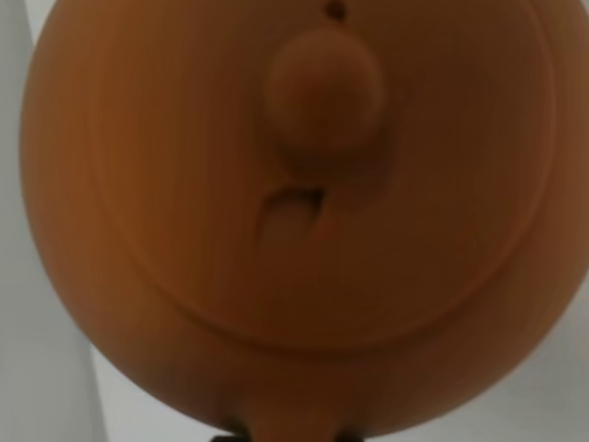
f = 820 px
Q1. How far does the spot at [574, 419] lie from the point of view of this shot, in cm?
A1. 20.8 cm

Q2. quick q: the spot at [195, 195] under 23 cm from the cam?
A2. Yes

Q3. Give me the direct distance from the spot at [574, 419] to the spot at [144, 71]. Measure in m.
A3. 0.154 m

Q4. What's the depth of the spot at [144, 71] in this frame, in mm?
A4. 102 mm

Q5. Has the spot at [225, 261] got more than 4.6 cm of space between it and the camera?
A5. Yes

